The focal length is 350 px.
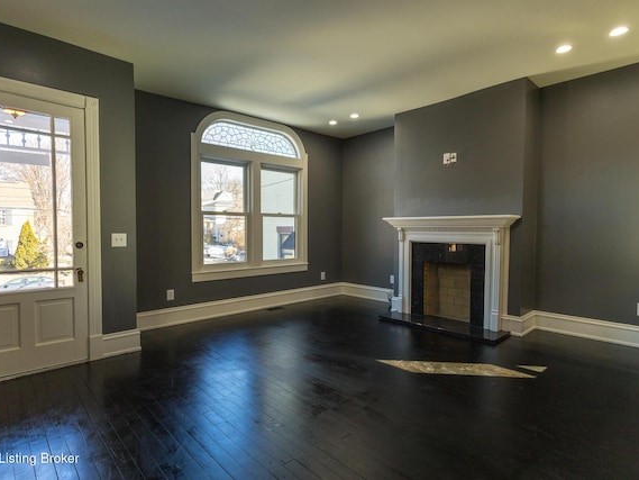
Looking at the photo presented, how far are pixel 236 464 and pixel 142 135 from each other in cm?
373

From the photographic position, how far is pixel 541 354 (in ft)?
10.9

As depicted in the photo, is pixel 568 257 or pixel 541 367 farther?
pixel 568 257

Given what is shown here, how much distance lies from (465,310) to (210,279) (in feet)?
11.0

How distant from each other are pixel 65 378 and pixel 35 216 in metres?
1.34

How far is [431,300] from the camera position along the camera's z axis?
4671mm

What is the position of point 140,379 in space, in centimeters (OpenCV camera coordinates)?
(-142, 111, 272)

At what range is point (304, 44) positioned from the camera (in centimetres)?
304

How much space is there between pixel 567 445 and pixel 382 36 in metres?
3.11

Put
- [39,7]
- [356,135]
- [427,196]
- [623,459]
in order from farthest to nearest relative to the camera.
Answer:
1. [356,135]
2. [427,196]
3. [39,7]
4. [623,459]

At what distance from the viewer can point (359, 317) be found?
15.4ft

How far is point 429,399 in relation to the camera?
2.43 meters

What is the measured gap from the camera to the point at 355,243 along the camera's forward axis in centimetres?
617

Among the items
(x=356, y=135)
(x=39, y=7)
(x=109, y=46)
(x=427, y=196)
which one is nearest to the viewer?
(x=39, y=7)

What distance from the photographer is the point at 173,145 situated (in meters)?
4.32

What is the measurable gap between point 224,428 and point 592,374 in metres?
2.91

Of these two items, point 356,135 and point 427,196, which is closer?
point 427,196

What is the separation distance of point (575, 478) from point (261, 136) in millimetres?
4974

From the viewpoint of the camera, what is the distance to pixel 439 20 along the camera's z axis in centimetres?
269

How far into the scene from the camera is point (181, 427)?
204 centimetres

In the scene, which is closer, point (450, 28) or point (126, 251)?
point (450, 28)

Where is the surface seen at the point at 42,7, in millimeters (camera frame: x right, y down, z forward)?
(-2012, -1685, 2462)

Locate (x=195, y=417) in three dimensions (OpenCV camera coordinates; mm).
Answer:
(-781, 1119, 2165)
